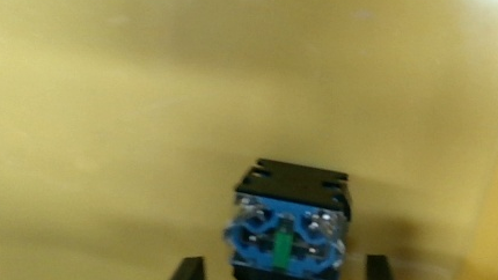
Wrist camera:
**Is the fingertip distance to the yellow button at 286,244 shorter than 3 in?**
yes

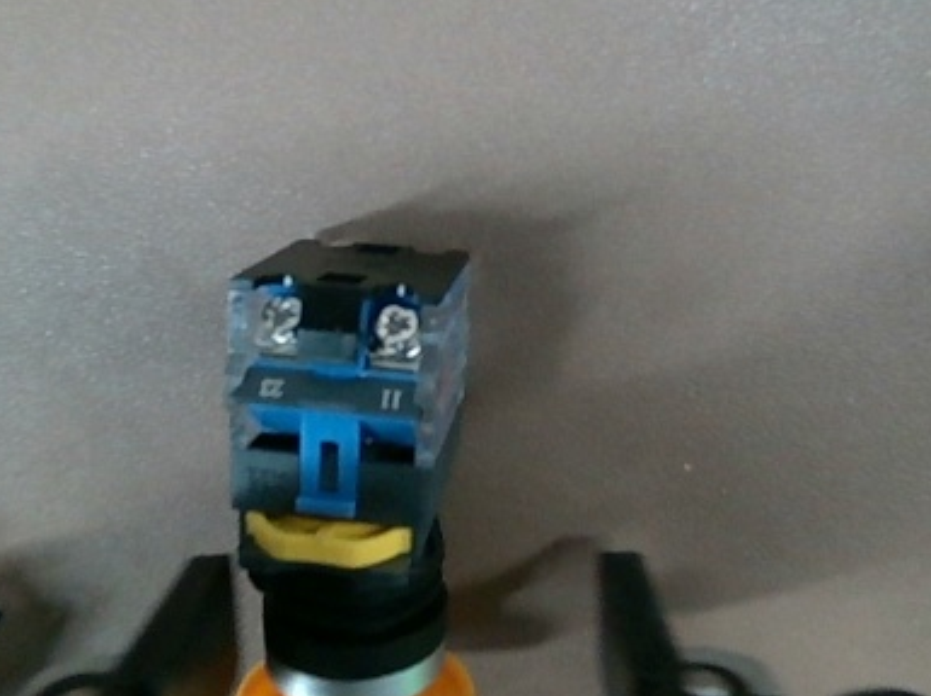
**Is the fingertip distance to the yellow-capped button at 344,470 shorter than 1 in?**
no

